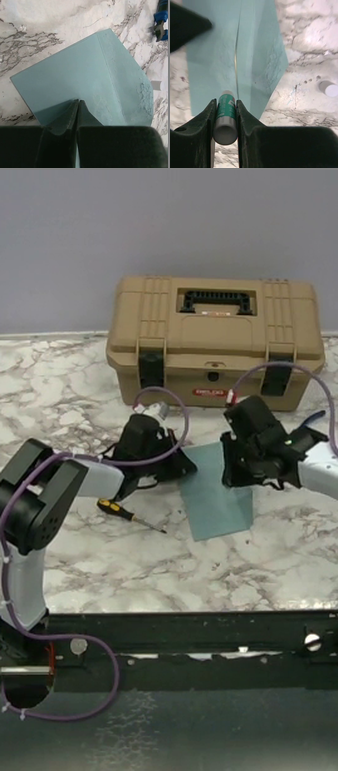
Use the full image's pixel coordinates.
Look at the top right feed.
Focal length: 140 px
Q1. From this vantage point, how far off is the green glue stick located at (224,122)?
A1. approximately 10 cm

Q2. Could you tell me whether the green glue stick located at (224,122) would fit into a gap 3.6 cm wide? True or false?
A2. true

